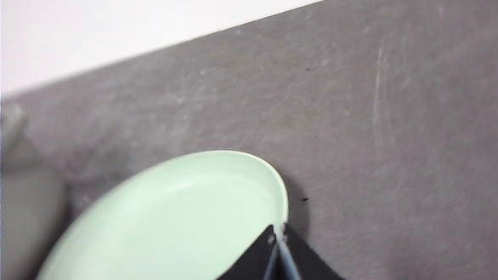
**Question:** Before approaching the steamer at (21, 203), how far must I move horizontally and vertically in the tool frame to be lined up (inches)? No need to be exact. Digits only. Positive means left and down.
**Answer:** [8, 3]

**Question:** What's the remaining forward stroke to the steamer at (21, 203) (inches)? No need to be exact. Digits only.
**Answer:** 6

